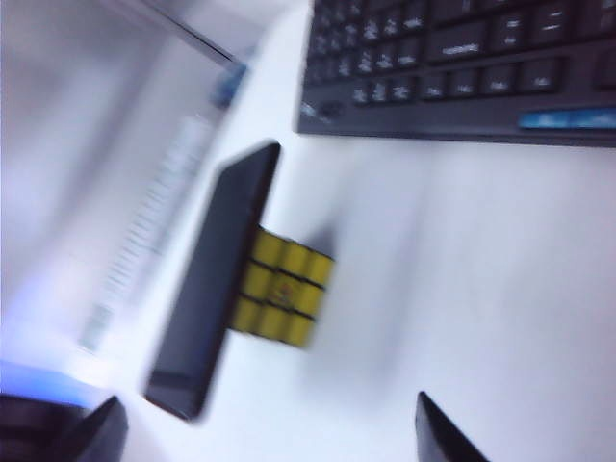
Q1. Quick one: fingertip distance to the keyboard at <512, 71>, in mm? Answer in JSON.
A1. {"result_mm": 169}

